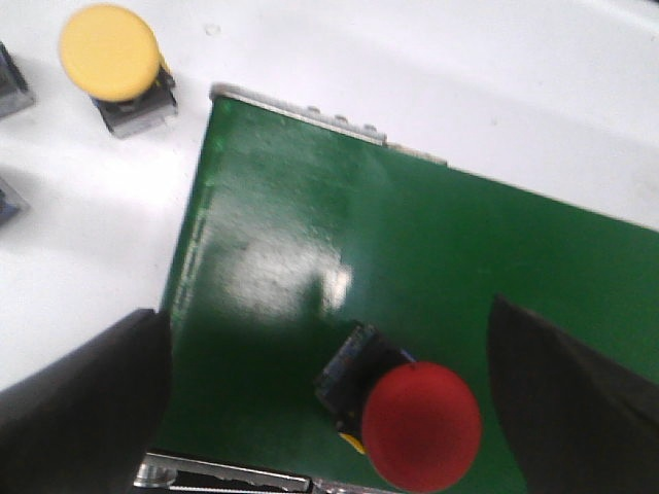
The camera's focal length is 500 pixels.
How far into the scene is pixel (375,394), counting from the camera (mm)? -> ~160 millimetres.
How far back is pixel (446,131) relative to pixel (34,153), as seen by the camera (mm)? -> ~49 millimetres.
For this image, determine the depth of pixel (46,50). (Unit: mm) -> ~271 millimetres.
